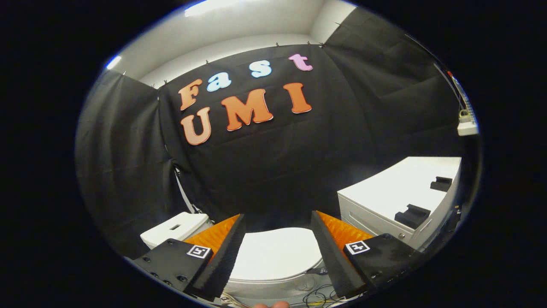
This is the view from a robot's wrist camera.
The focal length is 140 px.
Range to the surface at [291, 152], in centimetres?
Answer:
102.0 cm
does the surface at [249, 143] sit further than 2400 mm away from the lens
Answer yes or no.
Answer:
No
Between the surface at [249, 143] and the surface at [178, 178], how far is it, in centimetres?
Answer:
78.7 cm
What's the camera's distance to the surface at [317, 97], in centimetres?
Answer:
98.0 cm
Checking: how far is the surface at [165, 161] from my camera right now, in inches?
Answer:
38.0 in
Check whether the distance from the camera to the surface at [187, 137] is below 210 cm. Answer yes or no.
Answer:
Yes
